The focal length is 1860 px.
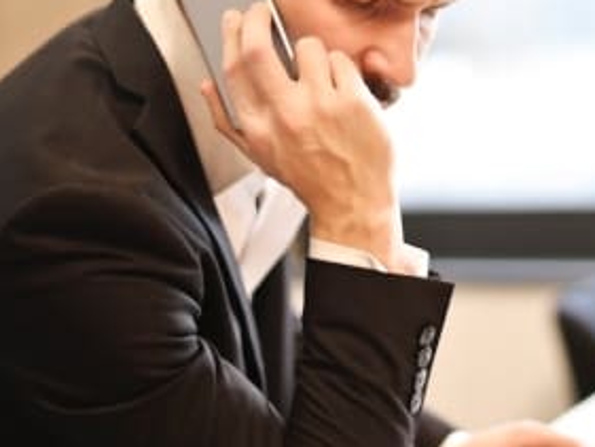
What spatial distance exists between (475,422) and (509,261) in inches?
13.0

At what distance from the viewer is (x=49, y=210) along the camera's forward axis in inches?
53.2

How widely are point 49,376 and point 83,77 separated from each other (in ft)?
0.83

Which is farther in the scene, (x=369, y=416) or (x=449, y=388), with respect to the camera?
(x=449, y=388)

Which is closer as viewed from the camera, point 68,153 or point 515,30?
point 68,153

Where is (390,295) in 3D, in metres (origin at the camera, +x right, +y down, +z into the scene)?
(0.07, 0.05, 1.40)

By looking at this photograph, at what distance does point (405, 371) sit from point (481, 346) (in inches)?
82.4

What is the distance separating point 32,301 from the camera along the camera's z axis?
53.3 inches

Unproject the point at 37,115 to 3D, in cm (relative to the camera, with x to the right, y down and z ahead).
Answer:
(-20, -8, 144)

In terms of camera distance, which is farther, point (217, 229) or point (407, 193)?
point (407, 193)

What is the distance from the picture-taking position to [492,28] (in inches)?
144

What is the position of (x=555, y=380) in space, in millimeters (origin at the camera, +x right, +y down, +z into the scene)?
(480, 292, 3431)

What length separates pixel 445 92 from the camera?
3.70m

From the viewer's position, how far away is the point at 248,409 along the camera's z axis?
1.38 metres

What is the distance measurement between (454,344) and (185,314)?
215 centimetres

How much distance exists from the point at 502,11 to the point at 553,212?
0.41 meters

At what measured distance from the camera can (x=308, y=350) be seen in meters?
1.40

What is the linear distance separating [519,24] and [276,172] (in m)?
2.25

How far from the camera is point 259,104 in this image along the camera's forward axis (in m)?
1.45

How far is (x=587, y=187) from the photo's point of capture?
3.62m

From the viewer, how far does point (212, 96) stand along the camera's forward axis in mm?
1461
